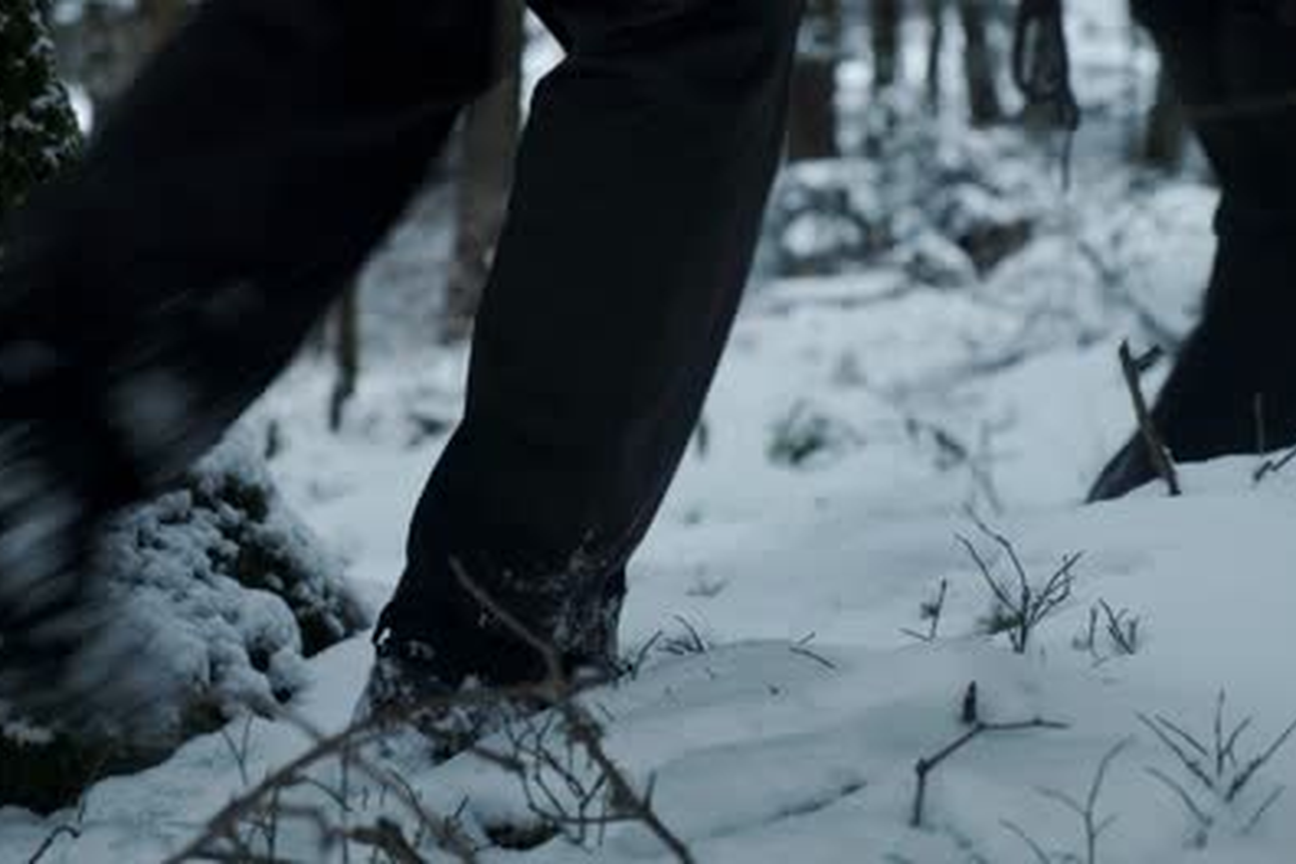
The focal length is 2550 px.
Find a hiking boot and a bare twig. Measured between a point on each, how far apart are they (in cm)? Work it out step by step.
Hiking boot: pixel (479, 669), depth ≈ 216.2 cm
Bare twig: pixel (1225, 757), depth ≈ 194.3 cm
Difference in the image plane ≈ 58.9 cm
Depth difference = 216.2 − 194.3 = 21.9 cm
Straight-line distance = √(difference in the image plane² + depth difference²) = √(58.9² + 21.9²) = 62.8 cm
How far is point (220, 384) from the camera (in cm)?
196.8
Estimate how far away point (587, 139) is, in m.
2.080
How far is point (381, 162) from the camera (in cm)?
206.4
